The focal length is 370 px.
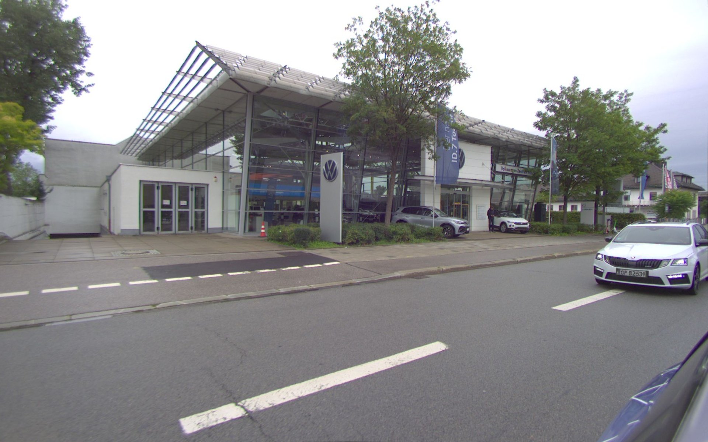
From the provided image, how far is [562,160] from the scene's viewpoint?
100 feet

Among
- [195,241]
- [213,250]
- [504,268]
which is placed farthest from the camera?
[195,241]

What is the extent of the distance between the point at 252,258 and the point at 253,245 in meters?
3.19

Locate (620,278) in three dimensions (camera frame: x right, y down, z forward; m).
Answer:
(5.81, 1.27, 7.83)

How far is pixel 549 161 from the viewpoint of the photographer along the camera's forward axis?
2911 cm

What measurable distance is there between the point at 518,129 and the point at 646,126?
13174 mm

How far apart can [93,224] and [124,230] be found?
73.4ft

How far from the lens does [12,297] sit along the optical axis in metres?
6.42

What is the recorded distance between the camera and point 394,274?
9531 millimetres

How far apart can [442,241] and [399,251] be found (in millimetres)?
4605

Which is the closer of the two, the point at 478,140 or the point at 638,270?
the point at 638,270

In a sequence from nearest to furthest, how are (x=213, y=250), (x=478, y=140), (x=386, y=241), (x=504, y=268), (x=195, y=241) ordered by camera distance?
(x=504, y=268)
(x=213, y=250)
(x=195, y=241)
(x=386, y=241)
(x=478, y=140)

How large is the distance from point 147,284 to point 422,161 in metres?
18.1

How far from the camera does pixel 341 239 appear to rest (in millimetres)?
15240

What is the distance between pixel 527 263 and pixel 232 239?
11771 mm

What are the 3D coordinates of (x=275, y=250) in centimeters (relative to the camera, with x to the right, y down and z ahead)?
(-256, 112, 1271)

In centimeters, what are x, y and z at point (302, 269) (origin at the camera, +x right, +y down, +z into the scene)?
(-124, 135, 973)

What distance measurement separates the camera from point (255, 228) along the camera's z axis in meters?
19.3

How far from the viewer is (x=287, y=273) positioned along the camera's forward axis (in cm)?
924

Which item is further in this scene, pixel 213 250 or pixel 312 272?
pixel 213 250

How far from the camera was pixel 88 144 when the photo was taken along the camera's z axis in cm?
3901

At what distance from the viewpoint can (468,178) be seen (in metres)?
22.5
